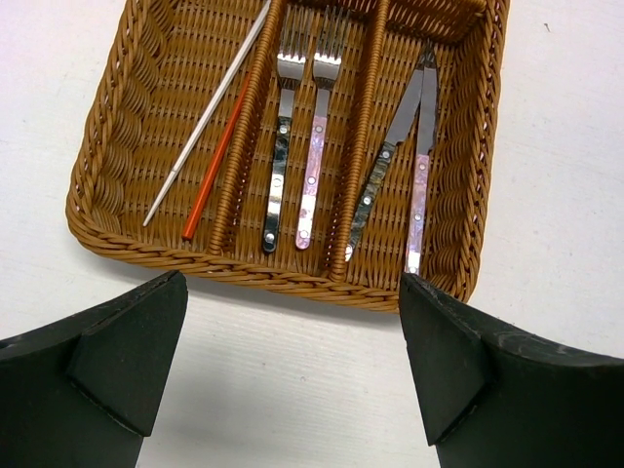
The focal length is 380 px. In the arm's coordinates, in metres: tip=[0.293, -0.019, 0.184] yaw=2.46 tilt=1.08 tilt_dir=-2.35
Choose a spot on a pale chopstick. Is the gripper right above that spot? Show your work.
Pale chopstick: pixel (207, 119)
Where the gripper would land: (269, 292)
Gap right in the image ≈ -0.052 m
Gap up in the image ≈ 0.147 m
Image right, in the arm's axes = (cos(yaw), sin(yaw)) = (cos(2.46), sin(2.46)) = (-0.777, 0.630)
Image up, in the arm's axes = (-sin(yaw), cos(yaw)) = (-0.630, -0.777)
Move = gap right × image right + gap up × image up = -0.052 × (-0.777, 0.630) + 0.147 × (-0.630, -0.777) = (-0.052, -0.147) m
Goal = tip + move = (0.293, -0.019) + (-0.052, -0.147) = (0.241, -0.166) m
Length of the move = √((-0.052)² + (-0.147)²) = 0.156 m
Lined up (within 0.02 m)? 0.156 ≥ 0.02, so no
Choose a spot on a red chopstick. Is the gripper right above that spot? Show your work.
Red chopstick: pixel (215, 161)
Where the gripper would land: (269, 292)
Gap right in the image ≈ -0.043 m
Gap up in the image ≈ 0.110 m
Image right, in the arm's axes = (cos(yaw), sin(yaw)) = (cos(2.46), sin(2.46)) = (-0.777, 0.630)
Image up, in the arm's axes = (-sin(yaw), cos(yaw)) = (-0.630, -0.777)
Move = gap right × image right + gap up × image up = -0.043 × (-0.777, 0.630) + 0.110 × (-0.630, -0.777) = (-0.036, -0.113) m
Goal = tip + move = (0.293, -0.019) + (-0.036, -0.113) = (0.257, -0.132) m
Length of the move = √((-0.036)² + (-0.113)²) = 0.119 m
Lined up (within 0.02 m)? 0.119 ≥ 0.02, so no
